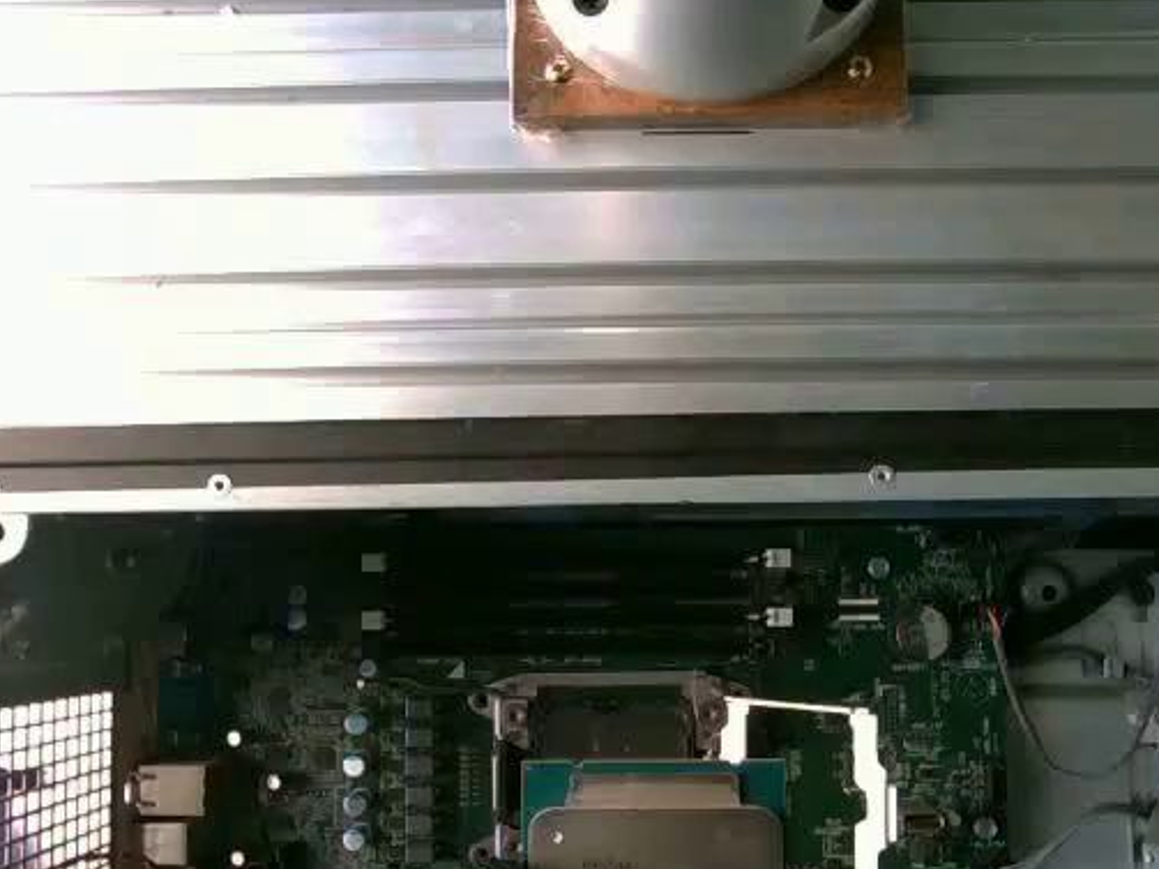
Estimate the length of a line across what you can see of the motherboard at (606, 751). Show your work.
Actual size ≈ 30.5 cm
Edges: (158, 742), (1004, 760)
Apparent size = √((1004 - 158)² + (760 - 742)²) = 846 px
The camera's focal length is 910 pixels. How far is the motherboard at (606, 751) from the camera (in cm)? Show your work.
Depth = focal length × actual size / apparent size = 910 × 30.5 / 846 = 32.8 cm
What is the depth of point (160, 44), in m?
0.381
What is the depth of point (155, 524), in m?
0.269
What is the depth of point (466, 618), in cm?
33.5
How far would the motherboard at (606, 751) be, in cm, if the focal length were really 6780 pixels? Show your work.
Depth = focal length × actual size / apparent size = 6780 × 30.5 / 846 = 244.4 cm
